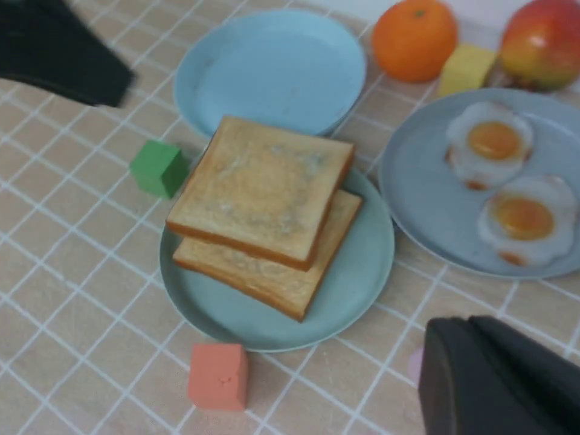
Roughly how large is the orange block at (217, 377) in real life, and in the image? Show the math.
Real size ≈ 4.5 cm
Edges: (216, 410), (220, 344)
Apparent size = √((220 − 216)² + (410 − 344)²) = 66 px
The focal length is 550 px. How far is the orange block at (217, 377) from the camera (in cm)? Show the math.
Distance = focal length × real size ÷ apparent size = 550 × 4.5 ÷ 66 = 37.5 cm
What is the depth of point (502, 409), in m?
0.085
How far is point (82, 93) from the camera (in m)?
0.277
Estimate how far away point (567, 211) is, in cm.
42.3
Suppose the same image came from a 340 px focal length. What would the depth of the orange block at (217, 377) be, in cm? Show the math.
Distance = focal length × real size ÷ apparent size = 340 × 4.5 ÷ 66 = 23.2 cm
